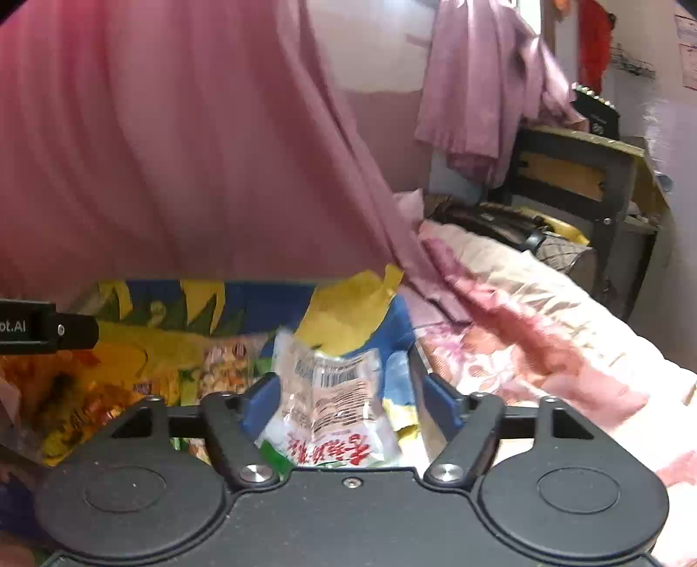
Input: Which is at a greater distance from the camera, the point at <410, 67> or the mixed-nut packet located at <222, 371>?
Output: It's the point at <410, 67>.
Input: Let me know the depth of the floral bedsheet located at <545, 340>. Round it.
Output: Its depth is about 26 cm.
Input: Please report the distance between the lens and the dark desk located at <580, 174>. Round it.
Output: Roughly 54 cm from the viewpoint.
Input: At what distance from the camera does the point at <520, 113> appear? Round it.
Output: Approximately 55 cm.
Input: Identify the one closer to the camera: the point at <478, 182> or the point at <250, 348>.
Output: The point at <250, 348> is in front.
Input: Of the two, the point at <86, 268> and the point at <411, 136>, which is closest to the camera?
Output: Should be the point at <86, 268>.
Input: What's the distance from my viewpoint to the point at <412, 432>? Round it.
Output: It's roughly 20 cm from the lens.
